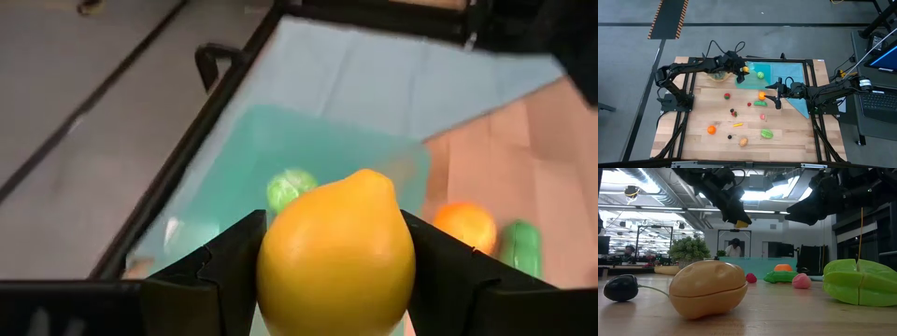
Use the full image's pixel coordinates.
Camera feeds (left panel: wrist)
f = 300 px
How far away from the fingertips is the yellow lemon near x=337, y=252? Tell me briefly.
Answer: The straight-line distance between the gripper tips and the yellow lemon near x=337, y=252 is 4.2 centimetres.
